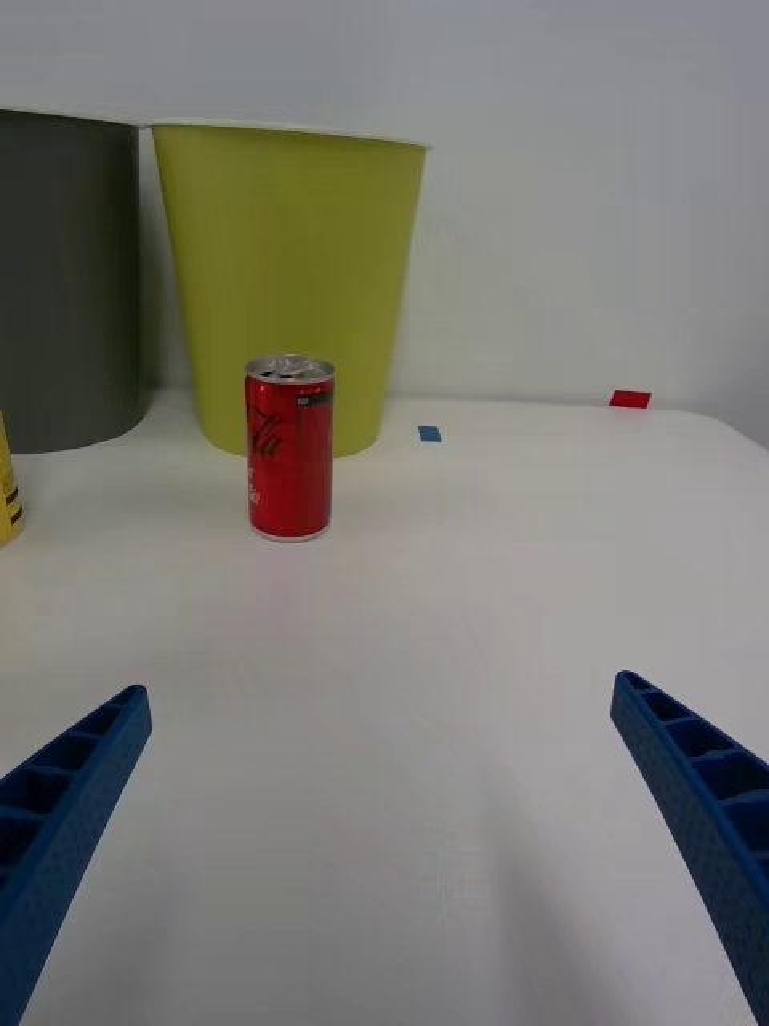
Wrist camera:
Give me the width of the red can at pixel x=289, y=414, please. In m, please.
Close to 0.049 m.
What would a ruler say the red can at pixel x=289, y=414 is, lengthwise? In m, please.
Roughly 0.114 m.
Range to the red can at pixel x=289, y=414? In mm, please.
I'd estimate 349 mm.
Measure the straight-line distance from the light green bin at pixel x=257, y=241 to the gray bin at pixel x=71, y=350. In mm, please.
Approximately 167 mm.
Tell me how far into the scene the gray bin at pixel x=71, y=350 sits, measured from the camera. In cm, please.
It's 46.2 cm away.
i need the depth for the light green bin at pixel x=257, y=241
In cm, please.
Maybe 41.1 cm.
